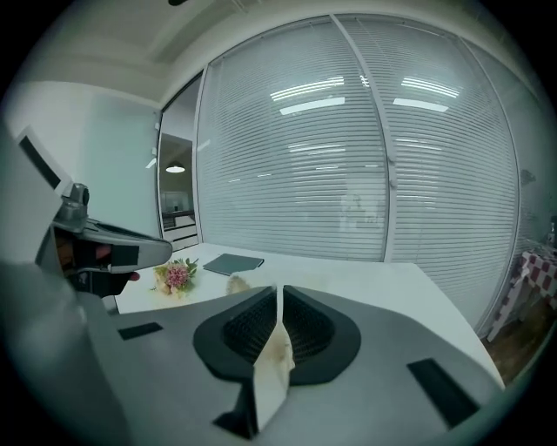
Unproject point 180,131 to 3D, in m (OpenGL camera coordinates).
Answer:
(-1.399, 1.318, -1.395)

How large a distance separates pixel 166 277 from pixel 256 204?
1.609ft

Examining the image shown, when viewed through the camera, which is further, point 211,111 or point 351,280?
point 211,111

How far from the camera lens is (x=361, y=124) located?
40.9cm

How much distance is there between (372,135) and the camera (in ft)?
1.314

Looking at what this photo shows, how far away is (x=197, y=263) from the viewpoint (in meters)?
0.523

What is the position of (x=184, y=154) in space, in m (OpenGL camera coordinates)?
(-1.602, 1.173, -1.833)

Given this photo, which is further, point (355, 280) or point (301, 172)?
point (301, 172)

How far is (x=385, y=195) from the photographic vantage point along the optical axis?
16.72 inches

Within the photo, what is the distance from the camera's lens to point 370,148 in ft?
1.367

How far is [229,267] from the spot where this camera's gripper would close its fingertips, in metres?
0.430

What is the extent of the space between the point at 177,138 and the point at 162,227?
1.315 metres

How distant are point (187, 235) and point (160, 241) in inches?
90.11

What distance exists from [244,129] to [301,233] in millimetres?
636

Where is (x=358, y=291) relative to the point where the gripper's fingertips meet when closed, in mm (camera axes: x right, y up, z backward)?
(237, -144, -208)

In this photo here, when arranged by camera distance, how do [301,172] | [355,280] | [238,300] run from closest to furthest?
[238,300], [355,280], [301,172]

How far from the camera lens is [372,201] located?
45.1 cm

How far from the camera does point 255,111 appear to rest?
0.582 metres

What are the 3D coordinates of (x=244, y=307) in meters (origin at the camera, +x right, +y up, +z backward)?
(-0.021, -0.054, -0.074)

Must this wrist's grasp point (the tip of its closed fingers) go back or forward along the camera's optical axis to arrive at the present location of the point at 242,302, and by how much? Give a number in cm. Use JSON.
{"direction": "back", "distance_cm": 2.8}

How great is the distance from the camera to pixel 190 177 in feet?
7.028

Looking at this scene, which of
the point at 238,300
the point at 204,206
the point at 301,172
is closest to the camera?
the point at 238,300

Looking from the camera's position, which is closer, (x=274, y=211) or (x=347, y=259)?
(x=347, y=259)

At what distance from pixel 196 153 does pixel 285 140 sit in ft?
2.215

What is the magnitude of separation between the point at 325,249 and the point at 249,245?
0.403m

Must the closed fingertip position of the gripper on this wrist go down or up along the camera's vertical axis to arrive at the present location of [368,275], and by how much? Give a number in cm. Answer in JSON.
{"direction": "down", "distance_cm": 13.0}

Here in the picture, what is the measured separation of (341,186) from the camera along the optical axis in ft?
1.611
